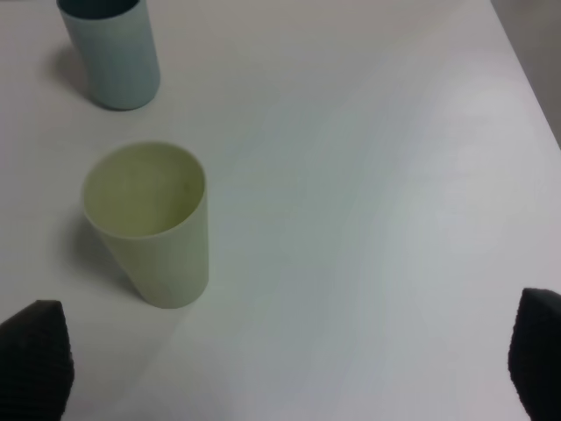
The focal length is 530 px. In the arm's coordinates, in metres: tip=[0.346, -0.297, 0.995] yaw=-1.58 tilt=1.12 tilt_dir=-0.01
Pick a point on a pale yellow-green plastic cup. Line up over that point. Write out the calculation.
Pale yellow-green plastic cup: pixel (145, 192)
Where the gripper would land: below the image
Error right in the image: about -0.087 m
Error up in the image: about 0.196 m
Image right, in the arm's axes = (cos(yaw), sin(yaw)) = (cos(-1.58), sin(-1.58)) = (-0.009, -1.000)
Image up, in the arm's axes = (-sin(yaw), cos(yaw)) = (1.000, -0.009)
Move = error right * image right + error up * image up = -0.087 * (-0.009, -1.000) + 0.196 * (1.000, -0.009) = (0.197, 0.085) m
New position = tip + move = (0.346, -0.297) + (0.197, 0.085) = (0.543, -0.212) m
Length of the move = sqrt(0.197^2 + 0.085^2) = 0.215 m
Already lined up (within 0.02 m)? 0.215 >= 0.02, so no
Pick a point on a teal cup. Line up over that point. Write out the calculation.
Teal cup: pixel (110, 31)
Where the gripper would land: below the image
Error right in the image: about -0.129 m
Error up in the image: about 0.337 m
Image right, in the arm's axes = (cos(yaw), sin(yaw)) = (cos(-1.58), sin(-1.58)) = (-0.009, -1.000)
Image up, in the arm's axes = (-sin(yaw), cos(yaw)) = (1.000, -0.009)
Move = error right * image right + error up * image up = -0.129 * (-0.009, -1.000) + 0.337 * (1.000, -0.009) = (0.338, 0.126) m
New position = tip + move = (0.346, -0.297) + (0.338, 0.126) = (0.684, -0.171) m
Length of the move = sqrt(0.338^2 + 0.126^2) = 0.361 m
Already lined up (within 0.02 m)? 0.361 >= 0.02, so no
